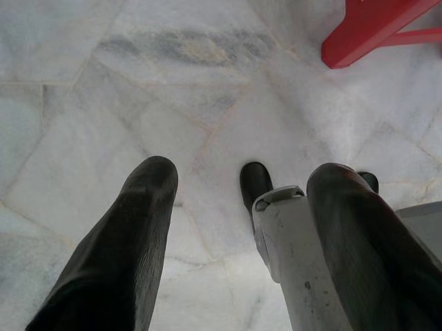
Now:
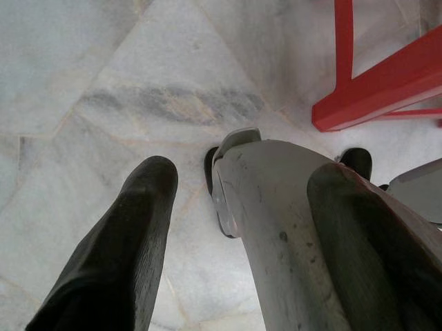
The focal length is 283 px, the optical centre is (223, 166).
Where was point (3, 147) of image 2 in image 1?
[26, 96]
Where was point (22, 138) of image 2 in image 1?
[44, 86]
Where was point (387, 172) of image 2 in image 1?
[395, 105]
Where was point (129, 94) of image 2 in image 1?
[145, 39]
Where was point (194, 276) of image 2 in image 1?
[215, 213]
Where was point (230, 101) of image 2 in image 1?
[242, 41]
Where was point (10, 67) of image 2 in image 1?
[28, 16]
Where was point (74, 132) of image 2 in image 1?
[94, 78]
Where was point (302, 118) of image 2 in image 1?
[312, 56]
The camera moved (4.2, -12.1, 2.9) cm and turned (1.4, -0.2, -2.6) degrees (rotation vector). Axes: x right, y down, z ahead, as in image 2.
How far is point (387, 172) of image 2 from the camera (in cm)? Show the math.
In image 1: (395, 105)
Lens distortion: small
Corrected for the turn = (395, 105) rotated by (-1.4, 0.2, 2.6) degrees = (398, 120)
Parallax in y = 120 − 172 = -52 px
Pixels from centre = 120 − 166 = -46 px
Depth = (focal length × move down − pixels from centre × move ahead) ÷ parallax = (283 × (-12.1) − (-46) × 2.9) ÷ (-52) = (-3424.3 − (-133.4)) ÷ (-52) = -3290.9 ÷ (-52) = 63.3 cm
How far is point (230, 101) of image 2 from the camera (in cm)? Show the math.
In image 1: (242, 41)
Lens distortion: small
Corrected for the turn = (242, 41) rotated by (-1.4, 0.2, 2.6) degrees = (248, 50)
Parallax in y = 50 − 101 = -51 px
Pixels from centre = 50 − 166 = -116 px
Depth = (focal length × move down − pixels from centre × move ahead) ÷ parallax = (283 × (-12.1) − (-116) × 2.9) ÷ (-51) = (-3424.3 − (-336.4)) ÷ (-51) = -3087.9 ÷ (-51) = 60.5 cm
